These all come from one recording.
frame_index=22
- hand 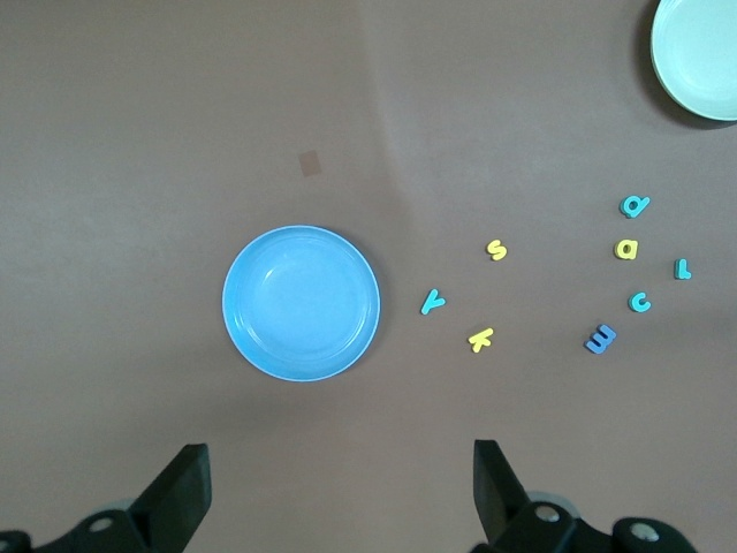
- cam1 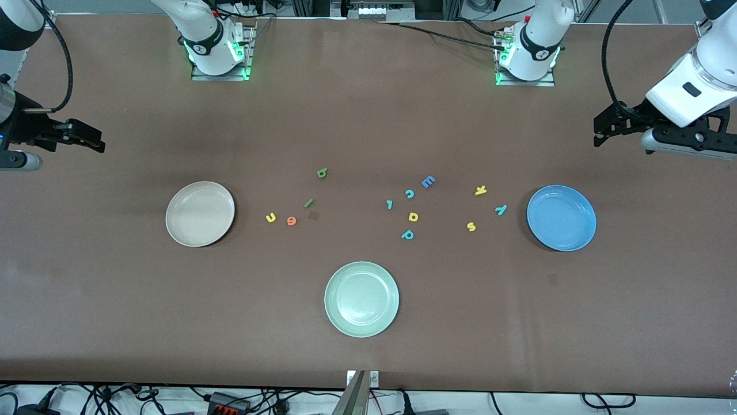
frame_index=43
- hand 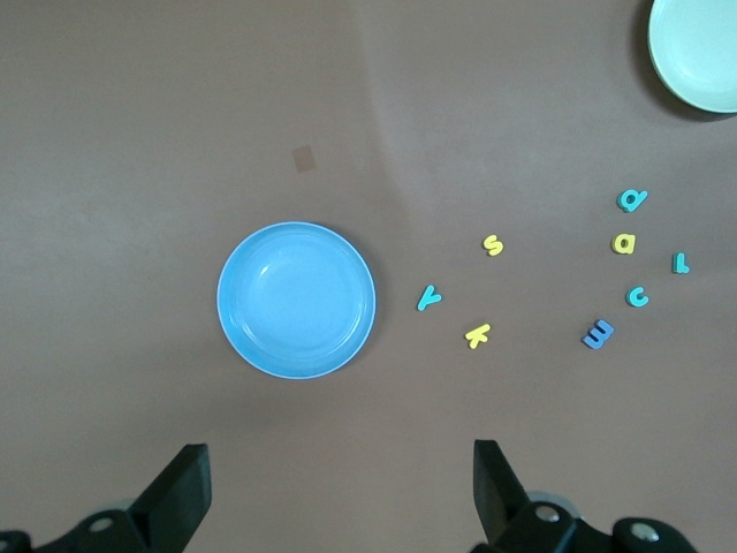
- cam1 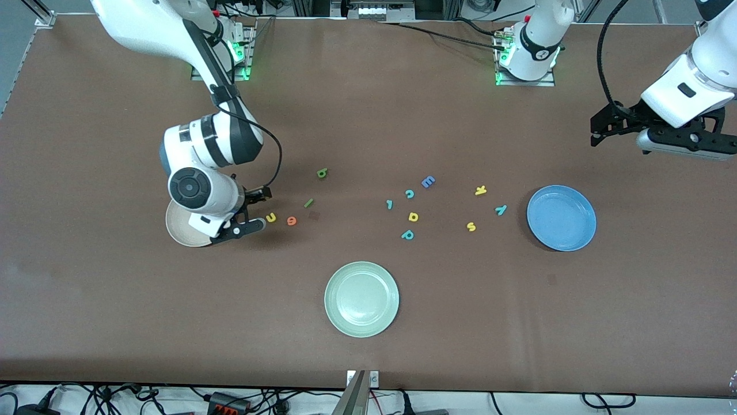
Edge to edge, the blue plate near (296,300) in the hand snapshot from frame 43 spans 19.8 centimeters.
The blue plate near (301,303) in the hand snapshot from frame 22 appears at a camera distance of 57.8 centimeters.
